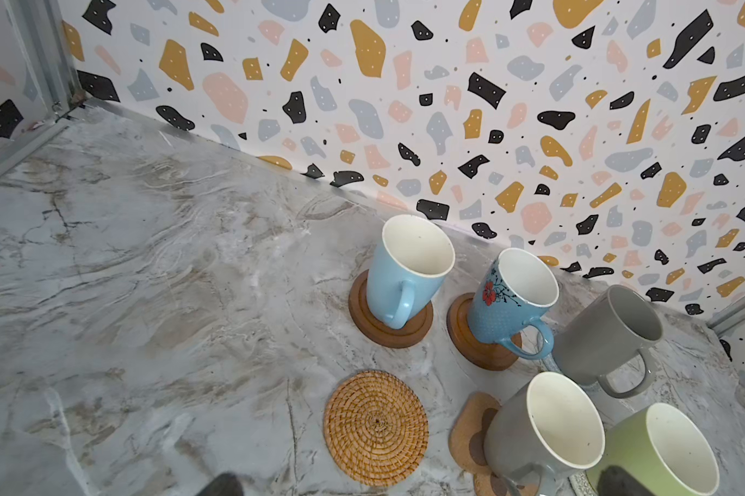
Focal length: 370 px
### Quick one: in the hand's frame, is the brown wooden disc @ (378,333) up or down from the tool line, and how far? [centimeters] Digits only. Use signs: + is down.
15.1

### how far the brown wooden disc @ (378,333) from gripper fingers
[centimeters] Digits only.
32.8

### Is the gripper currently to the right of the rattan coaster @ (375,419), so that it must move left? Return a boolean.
True

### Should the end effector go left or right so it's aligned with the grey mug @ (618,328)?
right

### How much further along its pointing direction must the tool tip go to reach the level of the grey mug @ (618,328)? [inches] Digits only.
11.7

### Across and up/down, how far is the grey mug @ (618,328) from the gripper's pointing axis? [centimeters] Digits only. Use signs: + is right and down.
[23.4, 15.2]

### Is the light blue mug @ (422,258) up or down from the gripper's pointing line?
down

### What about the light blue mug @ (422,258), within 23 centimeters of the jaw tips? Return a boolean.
False

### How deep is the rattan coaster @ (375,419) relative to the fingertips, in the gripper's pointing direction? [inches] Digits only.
8.1

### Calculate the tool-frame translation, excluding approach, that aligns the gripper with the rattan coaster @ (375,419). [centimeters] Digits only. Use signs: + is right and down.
[-4.2, 19.2]

